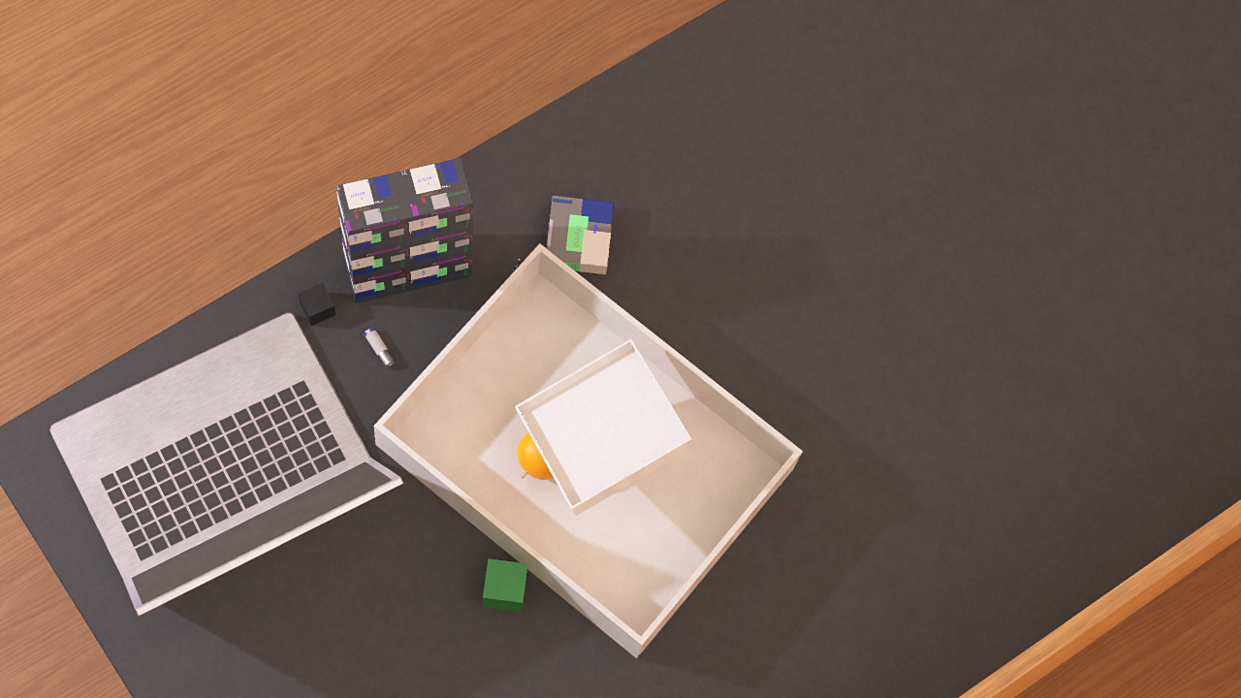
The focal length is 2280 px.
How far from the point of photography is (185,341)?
2738 millimetres

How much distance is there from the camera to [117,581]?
2637mm

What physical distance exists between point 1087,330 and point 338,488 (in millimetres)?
945

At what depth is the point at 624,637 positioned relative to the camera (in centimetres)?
260.8

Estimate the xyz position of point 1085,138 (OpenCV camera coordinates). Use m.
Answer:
(0.593, -0.269, 2.915)

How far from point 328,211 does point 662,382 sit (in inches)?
37.64

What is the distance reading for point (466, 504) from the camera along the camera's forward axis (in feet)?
8.63

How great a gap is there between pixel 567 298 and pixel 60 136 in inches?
44.68

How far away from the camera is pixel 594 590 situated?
8.763 ft

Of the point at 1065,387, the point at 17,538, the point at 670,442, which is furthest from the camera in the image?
the point at 17,538

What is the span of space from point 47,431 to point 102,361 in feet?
2.46

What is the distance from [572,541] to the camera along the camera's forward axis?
105.86 inches

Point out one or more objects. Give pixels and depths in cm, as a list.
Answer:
- box [581,233]: 279.2 cm
- block [316,303]: 273.1 cm

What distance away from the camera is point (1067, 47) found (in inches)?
116.40

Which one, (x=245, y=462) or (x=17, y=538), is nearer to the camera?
(x=245, y=462)

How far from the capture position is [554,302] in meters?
2.79

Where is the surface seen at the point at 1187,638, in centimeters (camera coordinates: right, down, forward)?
(84.6, 43.2, 340.9)

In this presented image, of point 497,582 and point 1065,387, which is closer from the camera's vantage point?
point 497,582
